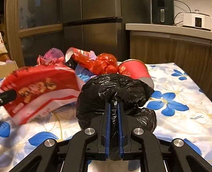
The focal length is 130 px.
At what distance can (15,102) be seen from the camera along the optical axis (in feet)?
0.575

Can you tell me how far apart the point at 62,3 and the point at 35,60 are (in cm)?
66.7

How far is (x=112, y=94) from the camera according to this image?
131mm

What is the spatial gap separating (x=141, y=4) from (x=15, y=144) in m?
1.329

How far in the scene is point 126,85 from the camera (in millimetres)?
142

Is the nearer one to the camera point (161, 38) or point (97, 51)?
point (161, 38)

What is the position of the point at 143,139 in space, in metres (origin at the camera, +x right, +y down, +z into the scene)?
(0.021, 0.032, 0.069)

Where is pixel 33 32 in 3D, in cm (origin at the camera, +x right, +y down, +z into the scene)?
(-72.9, -51.0, 106.1)

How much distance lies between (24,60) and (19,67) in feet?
0.290

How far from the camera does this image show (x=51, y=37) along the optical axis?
125.1 cm

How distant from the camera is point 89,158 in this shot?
2.65 inches

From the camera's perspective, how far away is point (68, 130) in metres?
0.202

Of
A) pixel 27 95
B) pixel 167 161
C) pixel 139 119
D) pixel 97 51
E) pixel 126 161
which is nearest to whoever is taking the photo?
pixel 167 161

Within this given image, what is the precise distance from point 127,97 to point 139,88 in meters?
0.023

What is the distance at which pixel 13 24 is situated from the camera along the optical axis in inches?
34.02

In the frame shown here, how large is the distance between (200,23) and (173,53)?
0.384m

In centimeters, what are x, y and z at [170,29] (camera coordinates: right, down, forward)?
(42.4, -36.9, 71.8)

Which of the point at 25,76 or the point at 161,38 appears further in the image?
the point at 161,38

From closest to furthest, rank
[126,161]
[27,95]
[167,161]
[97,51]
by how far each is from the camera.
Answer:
[167,161] → [126,161] → [27,95] → [97,51]

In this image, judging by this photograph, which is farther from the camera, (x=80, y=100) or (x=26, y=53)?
(x=26, y=53)

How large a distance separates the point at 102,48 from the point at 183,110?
87.3cm

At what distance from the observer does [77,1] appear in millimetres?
964

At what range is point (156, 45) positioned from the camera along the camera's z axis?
0.845 metres
